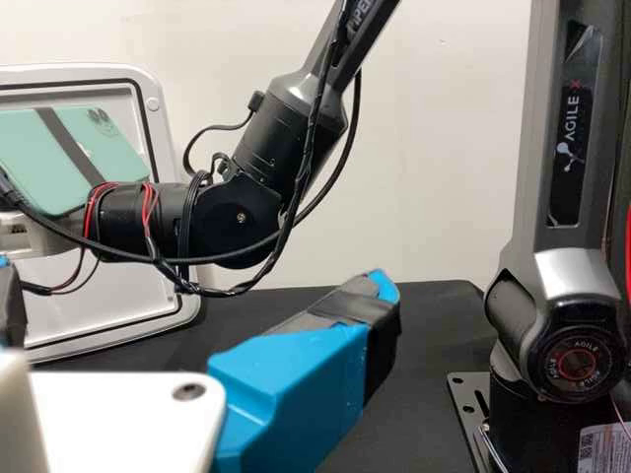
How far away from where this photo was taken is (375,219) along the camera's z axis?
744 mm

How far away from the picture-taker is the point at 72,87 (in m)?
0.55

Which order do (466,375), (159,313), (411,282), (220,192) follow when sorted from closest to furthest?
1. (220,192)
2. (466,375)
3. (159,313)
4. (411,282)

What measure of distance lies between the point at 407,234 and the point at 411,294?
106 mm

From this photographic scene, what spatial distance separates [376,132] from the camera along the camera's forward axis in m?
0.71

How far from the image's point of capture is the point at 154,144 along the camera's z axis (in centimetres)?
59.8

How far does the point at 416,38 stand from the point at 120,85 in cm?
42.3

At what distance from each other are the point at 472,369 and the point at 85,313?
1.662 feet

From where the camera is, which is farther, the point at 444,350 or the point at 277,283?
the point at 277,283

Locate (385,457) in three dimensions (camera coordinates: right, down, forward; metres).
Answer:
(0.062, 0.189, 0.383)

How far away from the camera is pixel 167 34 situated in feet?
2.19

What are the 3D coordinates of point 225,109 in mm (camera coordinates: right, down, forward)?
(-139, -203, 700)

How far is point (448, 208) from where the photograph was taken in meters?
0.74

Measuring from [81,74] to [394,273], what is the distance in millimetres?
546

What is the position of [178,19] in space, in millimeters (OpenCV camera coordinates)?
(-199, -325, 663)

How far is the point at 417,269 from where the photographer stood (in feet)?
2.51

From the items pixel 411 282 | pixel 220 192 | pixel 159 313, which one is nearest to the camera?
pixel 220 192

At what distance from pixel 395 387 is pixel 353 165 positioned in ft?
1.23

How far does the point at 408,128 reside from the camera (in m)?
0.70

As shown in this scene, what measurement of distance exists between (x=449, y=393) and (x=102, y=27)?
689 mm

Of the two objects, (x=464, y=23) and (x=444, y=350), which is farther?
(x=464, y=23)

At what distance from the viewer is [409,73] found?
26.72 inches
